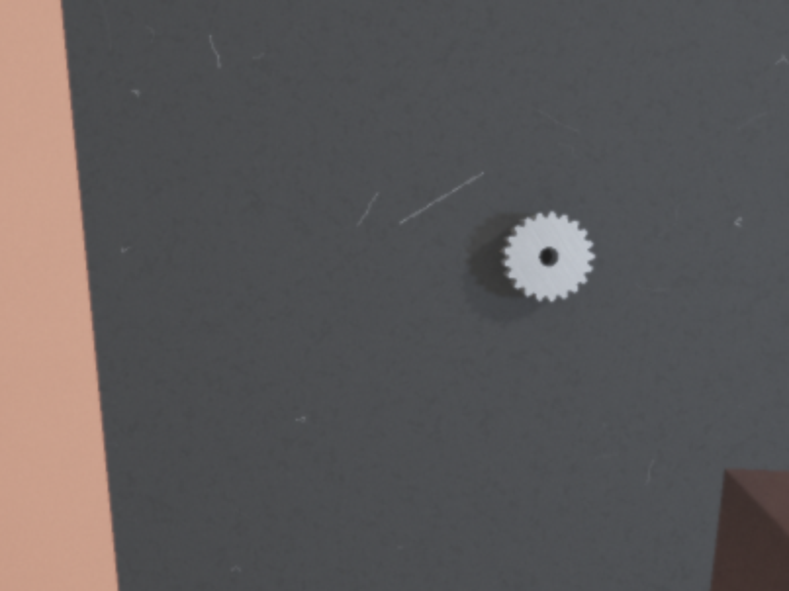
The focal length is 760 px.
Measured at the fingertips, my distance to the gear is 248 mm.
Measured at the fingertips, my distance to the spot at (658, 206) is 286 mm.
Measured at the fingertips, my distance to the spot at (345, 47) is 284 mm.
